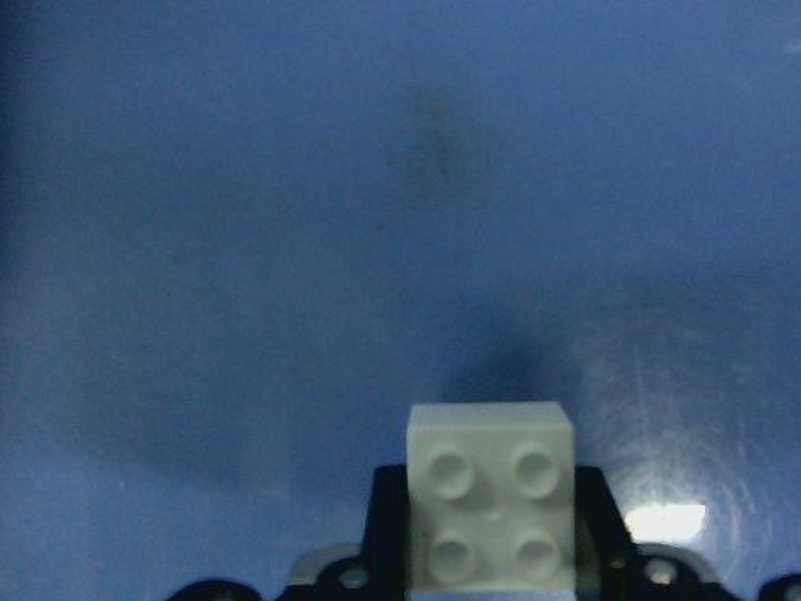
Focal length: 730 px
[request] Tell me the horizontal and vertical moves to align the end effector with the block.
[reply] Left: 3 mm / up: 17 mm.
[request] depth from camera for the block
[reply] 140 mm.
